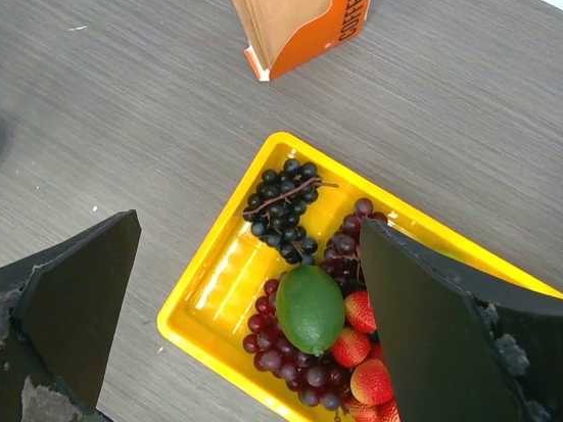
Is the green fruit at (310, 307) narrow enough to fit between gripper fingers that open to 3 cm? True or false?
False.
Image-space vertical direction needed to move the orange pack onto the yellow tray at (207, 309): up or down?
Down.
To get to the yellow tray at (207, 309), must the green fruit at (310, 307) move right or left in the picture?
Left.
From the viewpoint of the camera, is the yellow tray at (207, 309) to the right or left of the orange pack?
Left.
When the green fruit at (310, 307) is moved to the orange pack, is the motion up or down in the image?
Up.
